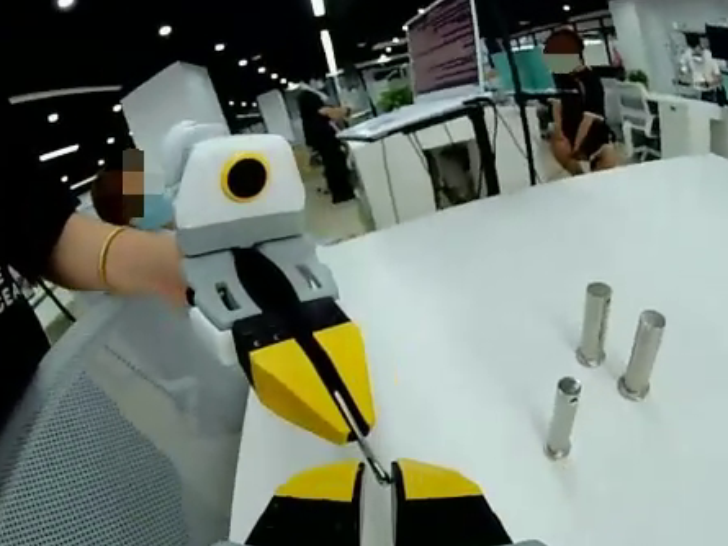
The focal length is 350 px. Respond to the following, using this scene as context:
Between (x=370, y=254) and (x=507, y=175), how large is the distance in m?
1.781

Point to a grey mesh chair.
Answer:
[61, 532]

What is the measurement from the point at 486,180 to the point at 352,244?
1.526 ft

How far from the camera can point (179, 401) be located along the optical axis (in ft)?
0.900

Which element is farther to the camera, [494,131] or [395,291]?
[494,131]

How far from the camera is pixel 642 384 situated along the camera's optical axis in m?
0.171

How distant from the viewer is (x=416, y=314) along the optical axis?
0.348m

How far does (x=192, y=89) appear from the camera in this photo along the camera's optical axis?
11.545 ft

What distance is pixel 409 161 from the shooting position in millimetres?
2029

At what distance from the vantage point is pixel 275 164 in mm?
176

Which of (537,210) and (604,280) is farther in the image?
(537,210)

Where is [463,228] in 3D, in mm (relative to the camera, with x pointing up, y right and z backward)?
(68, 147, -497)

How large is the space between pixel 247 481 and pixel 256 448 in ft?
0.106

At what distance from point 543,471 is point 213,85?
5.378 meters

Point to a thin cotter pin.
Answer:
(362, 442)

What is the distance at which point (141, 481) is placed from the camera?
192 millimetres

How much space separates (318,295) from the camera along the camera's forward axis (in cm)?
16.6

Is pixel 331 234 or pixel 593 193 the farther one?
pixel 331 234

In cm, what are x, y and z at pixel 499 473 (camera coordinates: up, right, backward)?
(-12.0, 8.4, -17.4)
